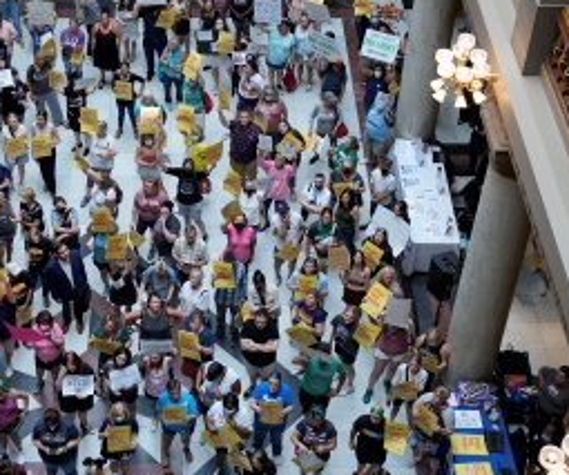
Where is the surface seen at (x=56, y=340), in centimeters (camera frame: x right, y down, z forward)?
(-239, 109, 1261)

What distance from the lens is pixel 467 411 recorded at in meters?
12.6

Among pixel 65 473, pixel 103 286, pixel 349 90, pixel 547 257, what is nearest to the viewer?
pixel 547 257

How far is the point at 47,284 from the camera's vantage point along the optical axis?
1353 centimetres

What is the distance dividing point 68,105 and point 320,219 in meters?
3.79

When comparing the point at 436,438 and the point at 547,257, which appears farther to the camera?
the point at 436,438

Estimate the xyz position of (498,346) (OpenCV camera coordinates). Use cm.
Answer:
(229, 116, 1348)

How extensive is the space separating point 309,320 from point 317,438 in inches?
55.9

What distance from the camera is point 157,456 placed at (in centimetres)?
1291

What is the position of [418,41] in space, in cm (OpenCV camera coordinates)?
(172, -254, 1565)

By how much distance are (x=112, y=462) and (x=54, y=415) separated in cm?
107

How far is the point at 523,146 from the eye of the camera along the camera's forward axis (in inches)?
420

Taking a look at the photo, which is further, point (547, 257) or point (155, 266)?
point (155, 266)

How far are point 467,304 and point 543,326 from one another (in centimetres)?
194

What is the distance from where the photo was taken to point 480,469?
39.5ft

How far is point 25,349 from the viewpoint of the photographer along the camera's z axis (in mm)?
13952

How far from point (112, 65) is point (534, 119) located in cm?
775

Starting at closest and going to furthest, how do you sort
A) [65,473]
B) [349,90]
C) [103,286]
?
[65,473] → [103,286] → [349,90]

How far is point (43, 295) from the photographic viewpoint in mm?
14142

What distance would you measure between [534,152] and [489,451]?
3442 millimetres

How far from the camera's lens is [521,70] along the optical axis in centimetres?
1105

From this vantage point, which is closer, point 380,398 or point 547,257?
point 547,257

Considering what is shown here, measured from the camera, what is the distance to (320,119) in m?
15.8
